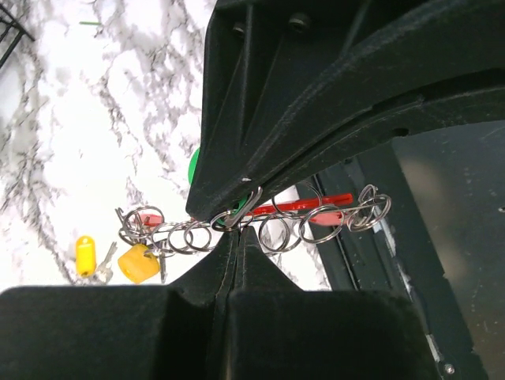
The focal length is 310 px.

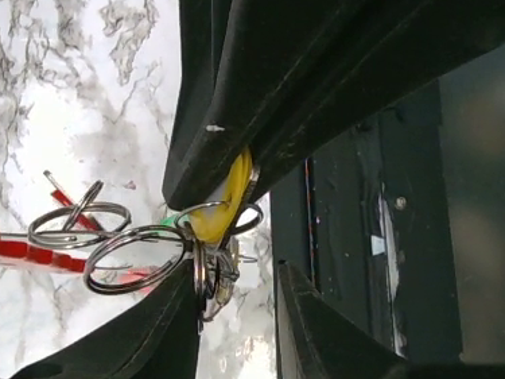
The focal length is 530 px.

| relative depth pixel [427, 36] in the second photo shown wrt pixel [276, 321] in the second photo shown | -33.1 centimetres |
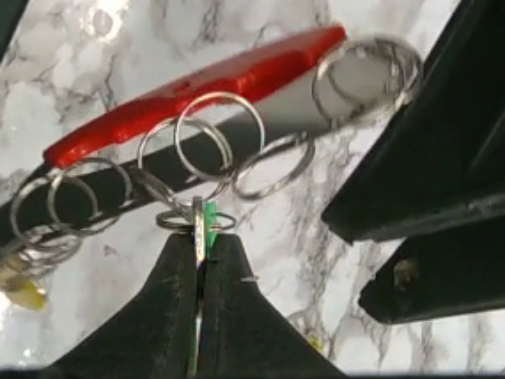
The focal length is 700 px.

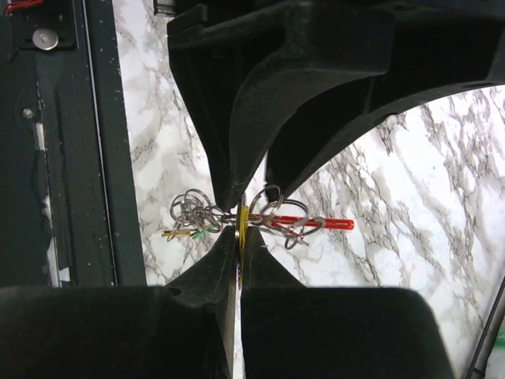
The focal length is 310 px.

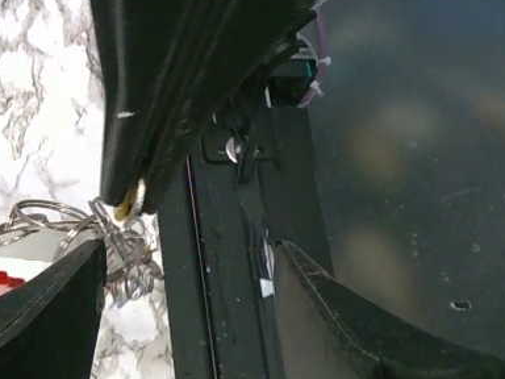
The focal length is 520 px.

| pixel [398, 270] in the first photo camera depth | 41.9 centimetres |
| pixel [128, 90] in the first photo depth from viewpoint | 41.9 centimetres |
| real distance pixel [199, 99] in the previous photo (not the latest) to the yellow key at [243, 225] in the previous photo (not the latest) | 5.7 centimetres |
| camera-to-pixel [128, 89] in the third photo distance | 44.5 centimetres |
